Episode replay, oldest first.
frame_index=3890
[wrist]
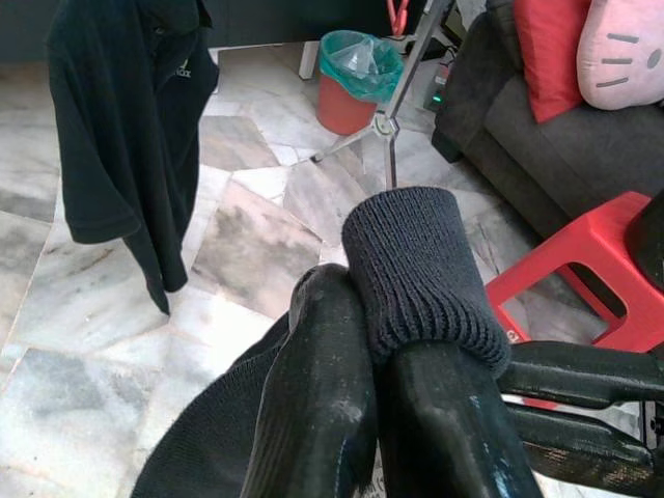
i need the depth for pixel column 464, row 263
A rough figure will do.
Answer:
3 inches
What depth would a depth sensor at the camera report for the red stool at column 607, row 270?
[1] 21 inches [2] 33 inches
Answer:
2
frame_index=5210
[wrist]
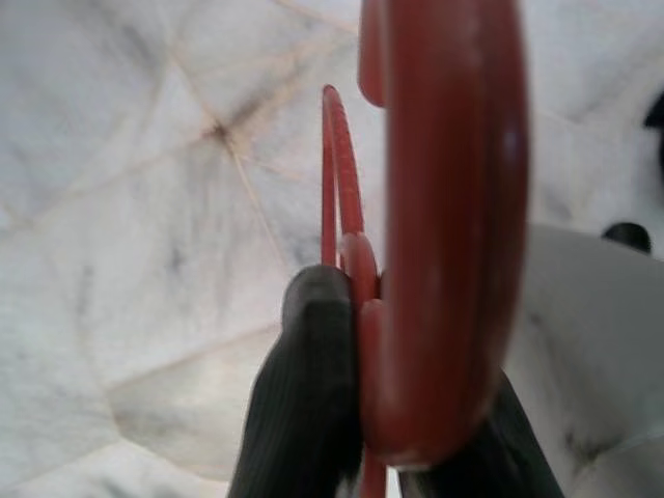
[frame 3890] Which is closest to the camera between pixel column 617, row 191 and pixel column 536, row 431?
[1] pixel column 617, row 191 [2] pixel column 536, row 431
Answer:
2
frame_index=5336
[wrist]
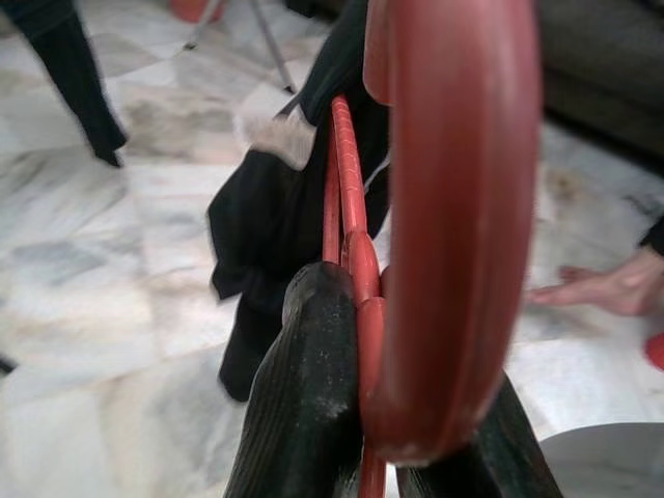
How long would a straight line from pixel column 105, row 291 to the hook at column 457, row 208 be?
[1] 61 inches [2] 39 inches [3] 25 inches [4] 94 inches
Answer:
2
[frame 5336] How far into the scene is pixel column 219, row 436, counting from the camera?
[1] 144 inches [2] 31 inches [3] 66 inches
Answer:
2
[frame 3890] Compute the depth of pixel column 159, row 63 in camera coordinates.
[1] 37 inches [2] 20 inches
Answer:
2
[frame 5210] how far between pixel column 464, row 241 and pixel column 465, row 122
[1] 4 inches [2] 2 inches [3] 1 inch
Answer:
3
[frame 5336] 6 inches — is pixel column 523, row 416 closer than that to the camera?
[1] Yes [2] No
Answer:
1
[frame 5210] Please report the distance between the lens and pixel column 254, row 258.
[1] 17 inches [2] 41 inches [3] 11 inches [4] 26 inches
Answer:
4
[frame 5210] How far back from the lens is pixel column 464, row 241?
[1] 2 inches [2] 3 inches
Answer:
2
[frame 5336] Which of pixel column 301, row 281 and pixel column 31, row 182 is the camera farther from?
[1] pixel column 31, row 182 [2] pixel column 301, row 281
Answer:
1
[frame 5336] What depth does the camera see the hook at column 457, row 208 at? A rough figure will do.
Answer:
2 inches
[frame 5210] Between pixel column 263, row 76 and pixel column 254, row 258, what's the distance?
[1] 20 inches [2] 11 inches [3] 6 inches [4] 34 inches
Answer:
2
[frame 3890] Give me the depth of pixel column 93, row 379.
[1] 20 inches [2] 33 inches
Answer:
2
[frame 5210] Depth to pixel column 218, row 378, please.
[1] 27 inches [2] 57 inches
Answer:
1
